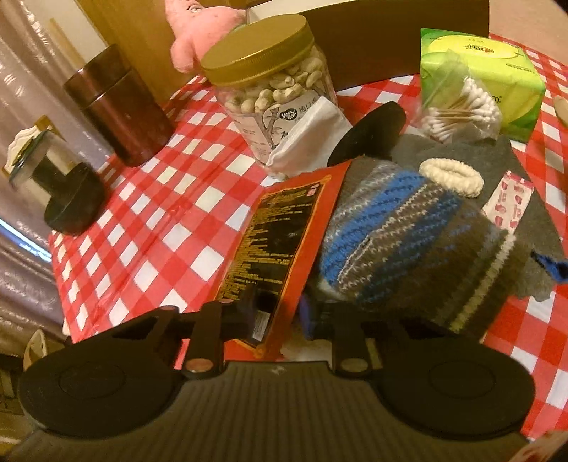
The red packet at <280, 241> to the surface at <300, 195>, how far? Roughly 3.7 cm
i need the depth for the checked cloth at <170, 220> Roughly 28.5 cm
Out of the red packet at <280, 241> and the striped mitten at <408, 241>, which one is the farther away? The red packet
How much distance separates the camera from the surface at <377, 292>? Roughly 12.9 cm
